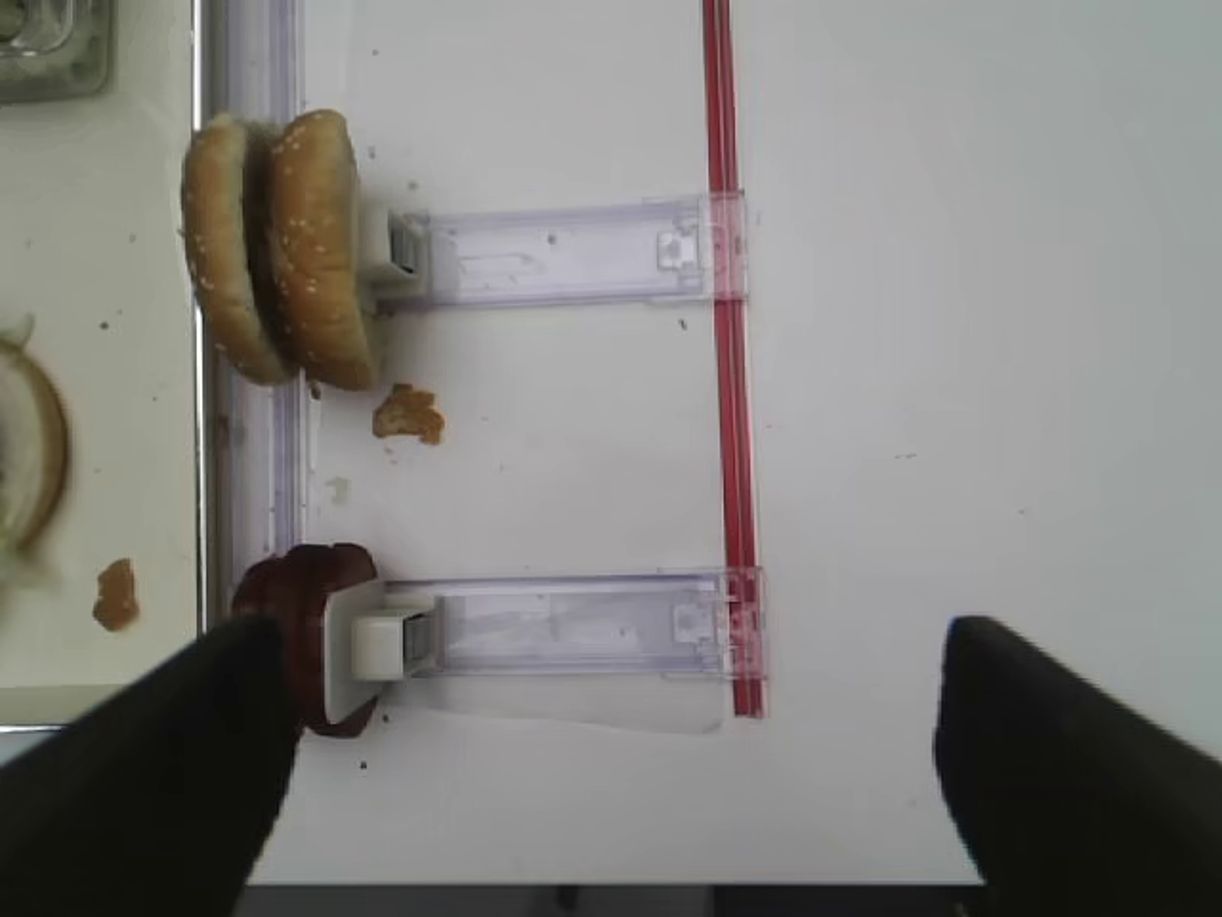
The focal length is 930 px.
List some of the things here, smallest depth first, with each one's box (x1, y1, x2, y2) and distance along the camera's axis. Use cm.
1. sesame seed bun: [181, 115, 296, 384], 25.8 cm
2. sesame seed bun: [269, 111, 378, 390], 26.9 cm
3. dark red slice: [231, 544, 378, 737], 28.9 cm
4. clear plastic tray: [323, 571, 764, 722], 29.3 cm
5. clear plastic container: [397, 571, 764, 676], 33.2 cm
6. clear plastic container: [0, 0, 113, 103], 33.9 cm
7. clear plastic container: [391, 193, 747, 308], 34.0 cm
8. brown crumb: [372, 384, 445, 445], 34.2 cm
9. brown crumb: [94, 558, 139, 632], 34.3 cm
10. white tray: [0, 0, 197, 726], 35.4 cm

